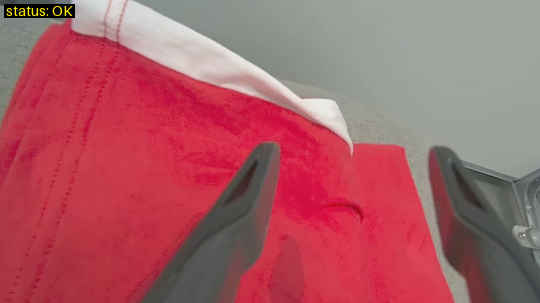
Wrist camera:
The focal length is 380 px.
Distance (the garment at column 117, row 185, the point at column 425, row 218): 19.3 cm
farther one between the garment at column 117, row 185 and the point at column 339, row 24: the point at column 339, row 24
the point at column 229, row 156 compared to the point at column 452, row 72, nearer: the point at column 229, row 156
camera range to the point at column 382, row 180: 24.9 cm
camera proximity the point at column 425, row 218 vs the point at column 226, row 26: the point at column 425, row 218
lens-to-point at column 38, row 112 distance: 14.8 cm
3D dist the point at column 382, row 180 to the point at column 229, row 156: 11.8 cm
